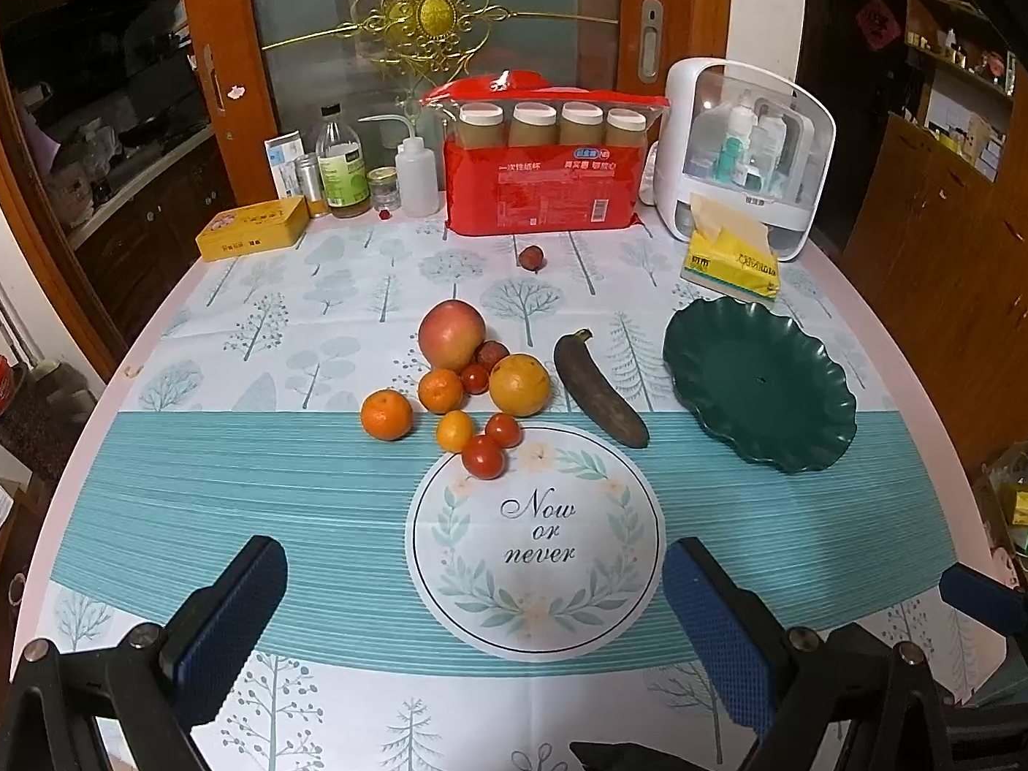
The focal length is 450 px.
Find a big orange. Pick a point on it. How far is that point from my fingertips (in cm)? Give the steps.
Where the fingertips would meet: at (468, 531), depth ≈ 13.1 cm
Big orange: at (384, 414), depth ≈ 37.6 cm
Forward = object depth - fingertip depth = 37.6 - 13.1 = 24.5 cm
Right of the fingertips ≈ -7.1 cm
Down from the fingertips ≈ -3.4 cm
Straight-line distance = sqrt(forward^2 + right^2 + down^2) = sqrt(24.5^2 + (-7.1)^2 + (-3.4)^2) = 25.7 cm
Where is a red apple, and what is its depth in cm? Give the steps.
Pixel: (454, 325)
Opposite edges: (432, 366), (468, 304)
Apparent size = sqrt((468 - 432)^2 + (366 - 304)^2) = 72 px
Actual size ≈ 6.7 cm
Distance = focal length * actual size / apparent size = 450 * 6.7 / 72 = 41.9 cm
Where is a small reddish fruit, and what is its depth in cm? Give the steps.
Pixel: (481, 457)
Opposite edges: (465, 445), (501, 472)
Apparent size = sqrt((501 - 465)^2 + (472 - 445)^2) = 45 px
Actual size ≈ 3.6 cm
Distance = focal length * actual size / apparent size = 450 * 3.6 / 45 = 36.0 cm
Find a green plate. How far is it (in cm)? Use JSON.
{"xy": [762, 384], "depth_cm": 40.9}
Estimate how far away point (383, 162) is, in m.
0.695
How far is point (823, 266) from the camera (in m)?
0.581
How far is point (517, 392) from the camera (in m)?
0.380
